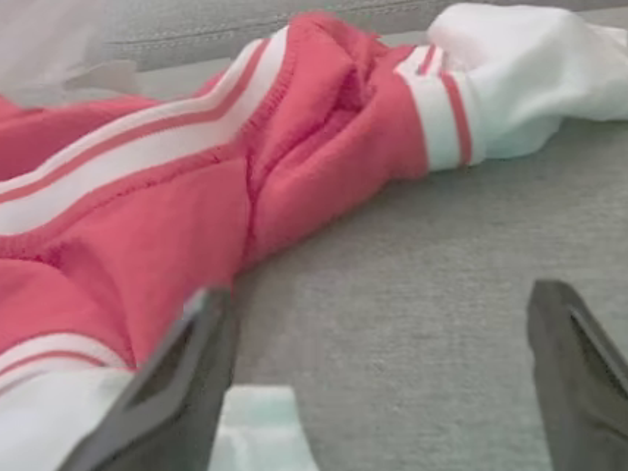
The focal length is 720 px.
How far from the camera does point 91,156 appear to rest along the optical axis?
20.3 cm

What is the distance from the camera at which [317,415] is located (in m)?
0.168

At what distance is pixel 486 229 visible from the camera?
206mm

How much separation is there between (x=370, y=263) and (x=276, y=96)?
0.214ft

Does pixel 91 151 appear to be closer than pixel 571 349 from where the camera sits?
No

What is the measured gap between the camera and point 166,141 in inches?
7.98

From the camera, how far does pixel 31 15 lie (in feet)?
5.714

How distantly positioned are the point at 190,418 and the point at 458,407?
0.298ft

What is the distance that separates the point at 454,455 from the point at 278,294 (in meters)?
0.070

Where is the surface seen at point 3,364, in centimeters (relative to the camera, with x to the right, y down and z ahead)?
(-6.8, 2.8, 16.4)

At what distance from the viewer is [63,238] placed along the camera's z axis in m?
0.194

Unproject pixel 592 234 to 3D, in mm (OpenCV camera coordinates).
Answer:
(78, 0, 197)

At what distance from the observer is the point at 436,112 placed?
0.677 feet

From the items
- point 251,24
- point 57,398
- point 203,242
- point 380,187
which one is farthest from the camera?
point 251,24

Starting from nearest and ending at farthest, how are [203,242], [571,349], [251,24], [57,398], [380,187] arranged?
[571,349], [57,398], [203,242], [380,187], [251,24]

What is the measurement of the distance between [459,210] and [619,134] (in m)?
0.065

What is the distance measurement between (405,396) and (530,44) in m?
0.116

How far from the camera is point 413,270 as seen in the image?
0.654 ft

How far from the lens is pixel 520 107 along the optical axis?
0.210 m

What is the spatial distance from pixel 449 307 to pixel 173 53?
0.401 meters

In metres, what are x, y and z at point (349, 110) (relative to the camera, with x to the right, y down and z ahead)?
(0.012, -0.039, 0.230)

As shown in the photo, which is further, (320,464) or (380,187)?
(380,187)

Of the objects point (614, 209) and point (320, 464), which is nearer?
point (320, 464)
